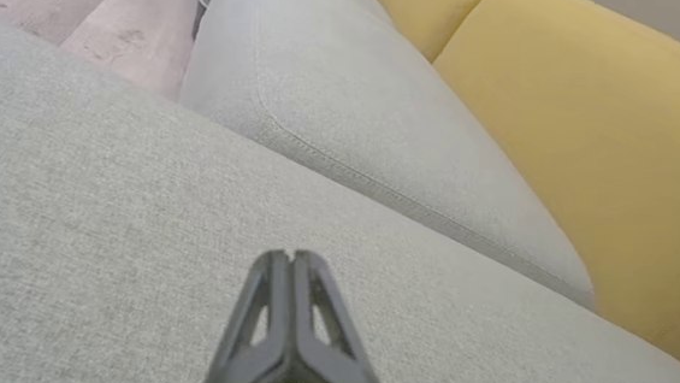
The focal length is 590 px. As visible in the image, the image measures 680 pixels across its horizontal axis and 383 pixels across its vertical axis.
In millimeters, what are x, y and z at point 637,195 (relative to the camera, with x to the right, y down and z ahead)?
(432, 7, 898)

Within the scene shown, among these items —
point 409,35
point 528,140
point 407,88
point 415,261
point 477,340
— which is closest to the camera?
point 477,340

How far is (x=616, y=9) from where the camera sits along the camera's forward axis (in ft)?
5.504

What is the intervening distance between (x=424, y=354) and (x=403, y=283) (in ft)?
0.199

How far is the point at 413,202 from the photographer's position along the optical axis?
66.2 cm

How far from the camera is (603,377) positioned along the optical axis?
1.389 ft

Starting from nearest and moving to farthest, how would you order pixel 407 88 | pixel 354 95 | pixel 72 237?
1. pixel 72 237
2. pixel 354 95
3. pixel 407 88

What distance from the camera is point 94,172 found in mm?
265

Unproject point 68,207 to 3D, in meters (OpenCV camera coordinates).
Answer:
(-0.113, 0.007, 0.235)

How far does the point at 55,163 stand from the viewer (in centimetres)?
25.5

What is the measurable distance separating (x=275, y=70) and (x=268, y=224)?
0.433m

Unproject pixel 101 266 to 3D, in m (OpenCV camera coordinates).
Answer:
(-0.092, 0.029, 0.219)

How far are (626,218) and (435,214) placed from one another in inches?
14.89

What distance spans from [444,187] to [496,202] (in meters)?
0.094

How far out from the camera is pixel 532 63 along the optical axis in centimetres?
129.4

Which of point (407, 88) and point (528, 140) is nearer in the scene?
point (407, 88)

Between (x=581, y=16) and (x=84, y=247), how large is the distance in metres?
1.274

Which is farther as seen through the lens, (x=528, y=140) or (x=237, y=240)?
(x=528, y=140)

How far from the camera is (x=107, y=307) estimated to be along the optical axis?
8.07 inches

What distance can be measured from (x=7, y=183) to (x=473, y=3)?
1.657 m

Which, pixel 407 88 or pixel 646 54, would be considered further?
pixel 646 54

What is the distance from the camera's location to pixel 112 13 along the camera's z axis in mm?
1524

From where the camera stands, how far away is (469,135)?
973 mm
